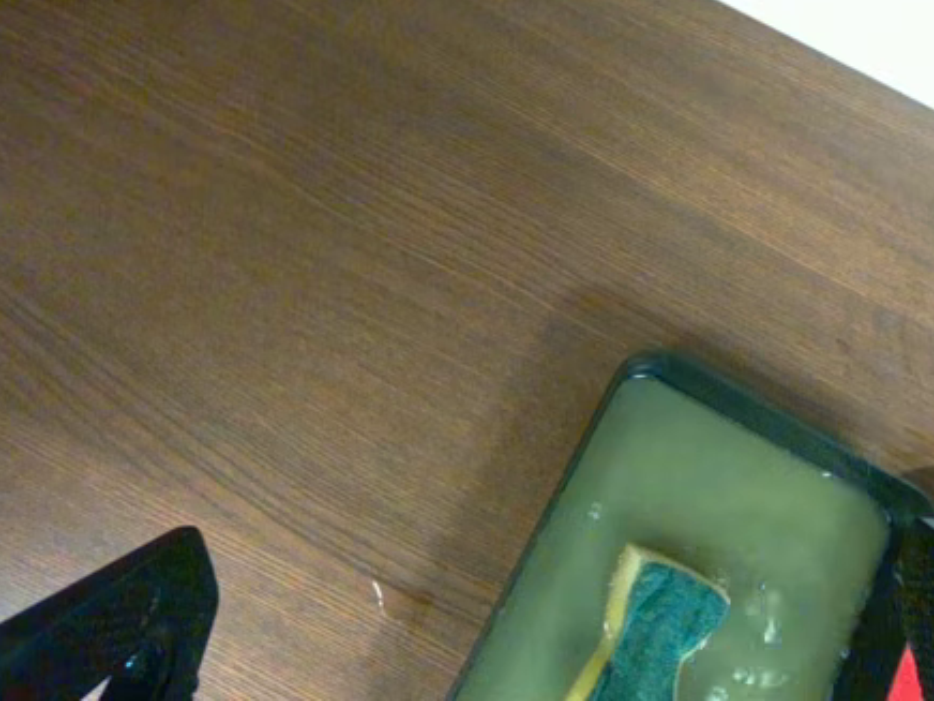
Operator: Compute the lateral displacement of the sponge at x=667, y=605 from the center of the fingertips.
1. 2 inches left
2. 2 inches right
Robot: 2. 2 inches right
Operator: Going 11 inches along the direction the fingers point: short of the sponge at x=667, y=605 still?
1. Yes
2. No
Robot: 2. No
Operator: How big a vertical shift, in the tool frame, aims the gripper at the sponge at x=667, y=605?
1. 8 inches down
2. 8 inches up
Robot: 1. 8 inches down
